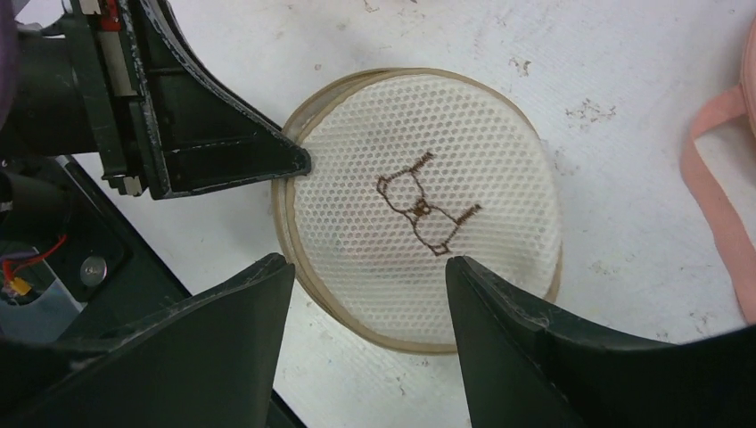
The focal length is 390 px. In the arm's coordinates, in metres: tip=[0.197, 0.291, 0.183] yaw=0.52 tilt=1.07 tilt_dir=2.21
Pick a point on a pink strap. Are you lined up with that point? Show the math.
Pink strap: at (723, 109)
Spot straight below the gripper: (392, 268)
Error right in the image ≈ 0.226 m
Error up in the image ≈ 0.115 m
Image right, in the arm's axes = (cos(yaw), sin(yaw)) = (cos(0.52), sin(0.52)) = (0.868, 0.497)
Image up, in the arm's axes = (-sin(yaw), cos(yaw)) = (-0.497, 0.868)
Move = error right × image right + error up × image up = 0.226 × (0.868, 0.497) + 0.115 × (-0.497, 0.868) = (0.139, 0.212) m
New position = tip + move = (0.197, 0.291) + (0.139, 0.212) = (0.336, 0.503) m
Distance to move = √(0.139² + 0.212²) = 0.254 m
Lined up (within 0.02 m)? 0.254 ≥ 0.02, so no
